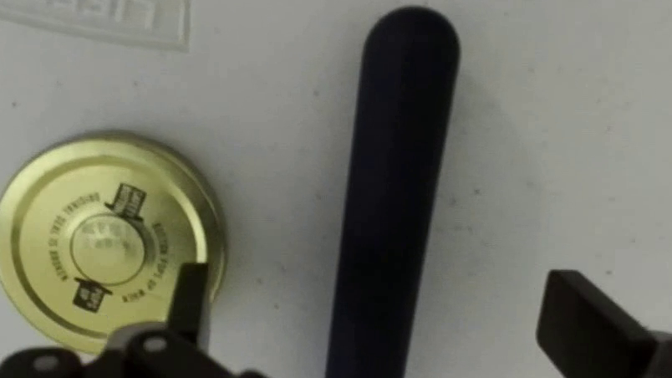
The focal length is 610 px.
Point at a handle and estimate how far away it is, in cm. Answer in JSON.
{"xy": [393, 182], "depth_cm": 15.7}
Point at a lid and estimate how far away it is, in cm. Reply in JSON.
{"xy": [100, 236], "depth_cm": 17.2}
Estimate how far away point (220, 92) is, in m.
0.17
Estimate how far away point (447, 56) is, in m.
0.15
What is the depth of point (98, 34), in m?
0.17
